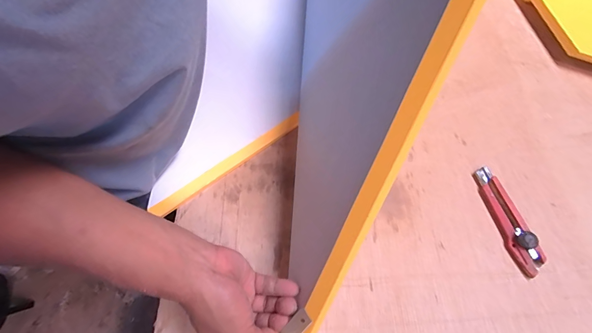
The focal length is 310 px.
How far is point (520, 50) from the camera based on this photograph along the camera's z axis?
0.599m

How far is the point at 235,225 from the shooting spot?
1.423 feet

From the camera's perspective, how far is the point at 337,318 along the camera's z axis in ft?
1.192

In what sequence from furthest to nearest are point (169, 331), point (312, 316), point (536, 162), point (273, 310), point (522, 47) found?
point (522, 47) > point (536, 162) > point (169, 331) > point (273, 310) > point (312, 316)

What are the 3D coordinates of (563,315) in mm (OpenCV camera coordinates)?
(311, 173, 359)

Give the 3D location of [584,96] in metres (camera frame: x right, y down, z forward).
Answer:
(0.492, -0.119, 0.528)

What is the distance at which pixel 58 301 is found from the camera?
1164 mm

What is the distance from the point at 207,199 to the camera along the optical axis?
0.456 meters

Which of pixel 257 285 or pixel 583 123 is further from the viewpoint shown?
pixel 583 123

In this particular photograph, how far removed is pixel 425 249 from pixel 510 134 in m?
0.257

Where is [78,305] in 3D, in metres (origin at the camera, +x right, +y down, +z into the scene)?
(-0.816, 0.521, 1.162)

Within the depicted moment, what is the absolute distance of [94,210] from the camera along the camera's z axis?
0.869ft

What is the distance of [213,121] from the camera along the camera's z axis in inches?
22.05

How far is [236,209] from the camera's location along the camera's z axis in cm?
44.6

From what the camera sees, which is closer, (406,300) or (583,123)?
(406,300)

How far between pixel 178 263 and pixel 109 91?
0.503 feet

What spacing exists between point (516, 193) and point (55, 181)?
0.547 meters

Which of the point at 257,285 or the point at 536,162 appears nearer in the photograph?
the point at 257,285

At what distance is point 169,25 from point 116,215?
0.563ft

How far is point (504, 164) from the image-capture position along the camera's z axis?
0.464m

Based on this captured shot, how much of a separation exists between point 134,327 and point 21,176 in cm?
109.0

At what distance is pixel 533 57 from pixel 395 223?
453mm

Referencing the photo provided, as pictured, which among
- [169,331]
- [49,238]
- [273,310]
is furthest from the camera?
[169,331]
